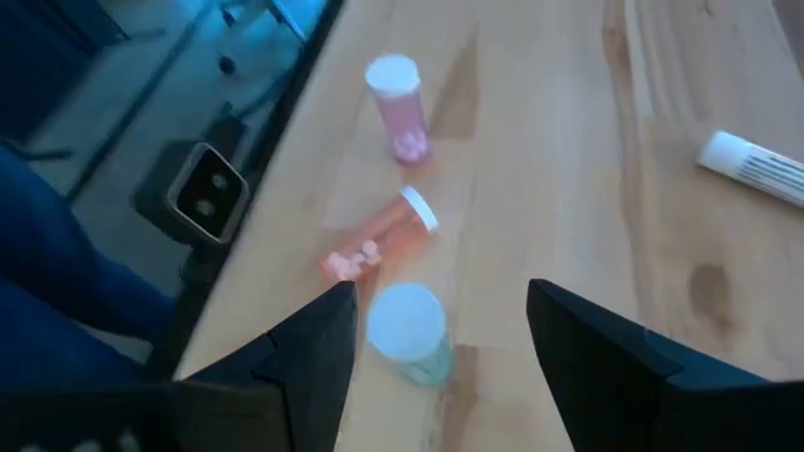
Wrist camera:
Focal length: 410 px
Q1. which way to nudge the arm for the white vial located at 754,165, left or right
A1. right

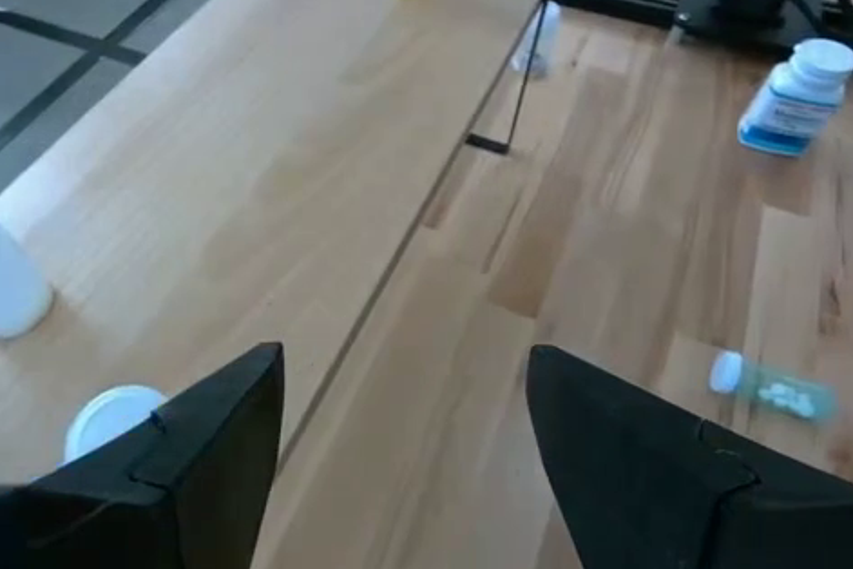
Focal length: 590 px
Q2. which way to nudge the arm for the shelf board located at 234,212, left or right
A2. left

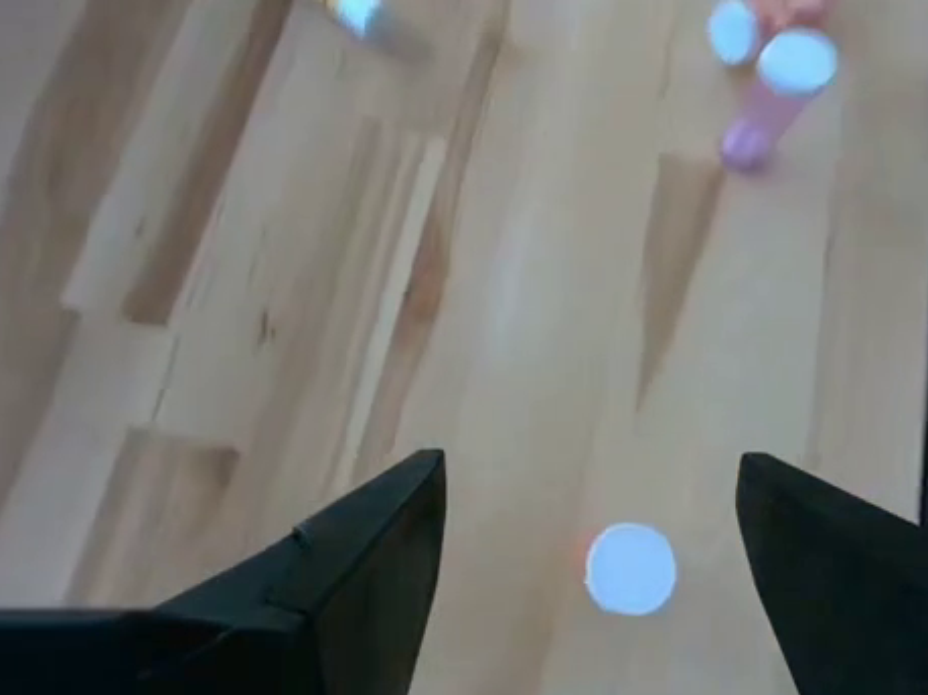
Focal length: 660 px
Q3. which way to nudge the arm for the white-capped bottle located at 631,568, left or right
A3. right

